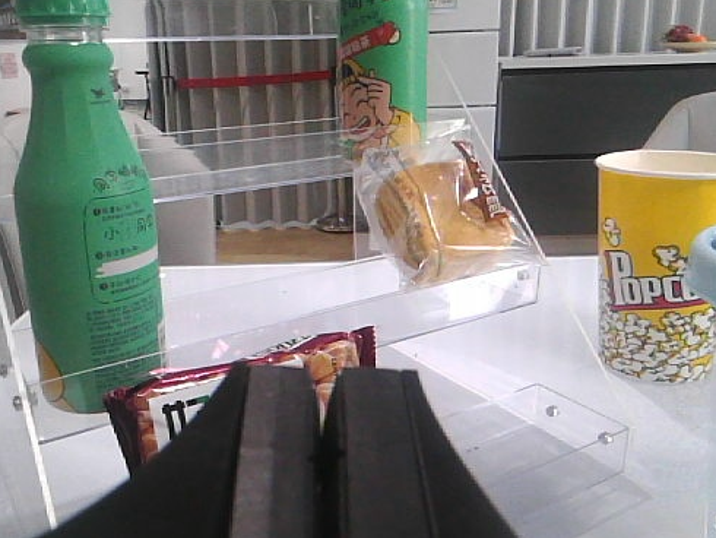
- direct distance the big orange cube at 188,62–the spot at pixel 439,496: not visible
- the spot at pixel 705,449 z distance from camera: 20 inches
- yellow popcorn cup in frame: true
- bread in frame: true
